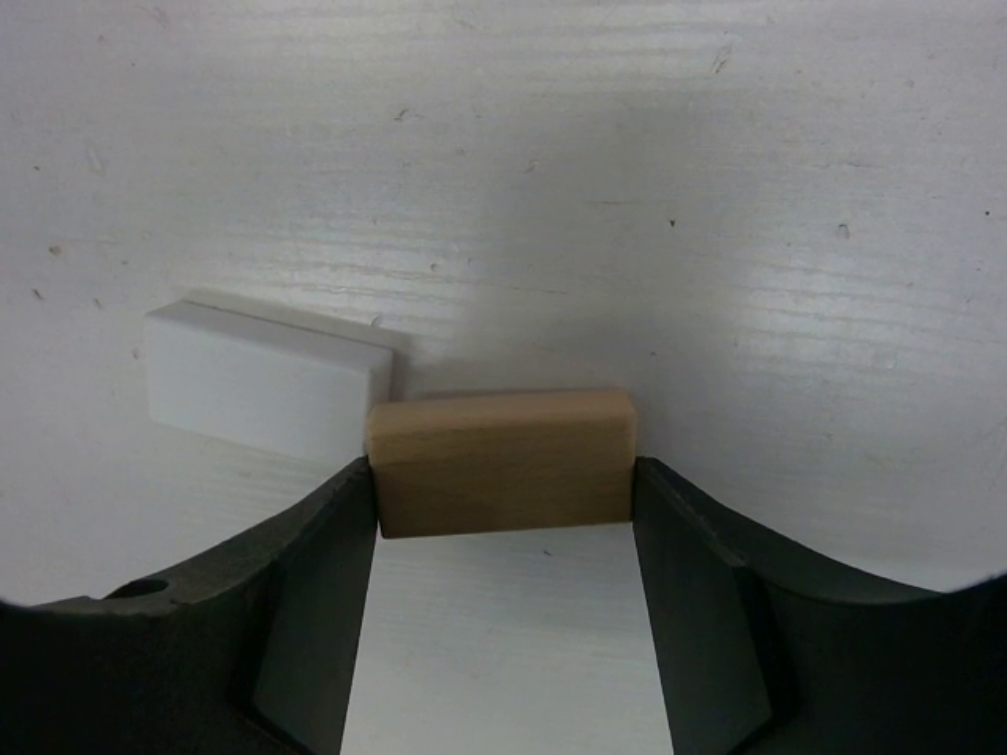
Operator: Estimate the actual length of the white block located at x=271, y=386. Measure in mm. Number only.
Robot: 57
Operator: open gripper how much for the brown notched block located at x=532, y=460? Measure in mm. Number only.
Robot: 30
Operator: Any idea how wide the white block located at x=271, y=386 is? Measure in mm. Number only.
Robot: 31
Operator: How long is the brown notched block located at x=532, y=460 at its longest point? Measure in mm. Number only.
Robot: 58
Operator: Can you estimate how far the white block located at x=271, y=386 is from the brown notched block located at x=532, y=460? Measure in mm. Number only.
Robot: 64
